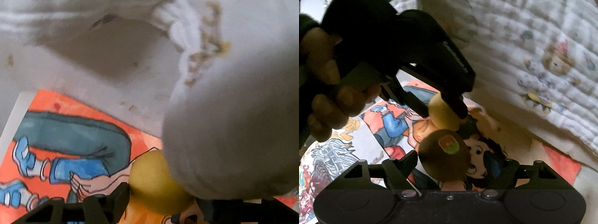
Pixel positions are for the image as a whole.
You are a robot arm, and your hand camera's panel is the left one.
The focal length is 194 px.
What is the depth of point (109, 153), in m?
0.18
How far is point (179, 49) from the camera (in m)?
0.10
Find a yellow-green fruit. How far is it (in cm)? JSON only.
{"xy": [155, 181], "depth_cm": 14.3}
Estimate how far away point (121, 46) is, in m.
0.11
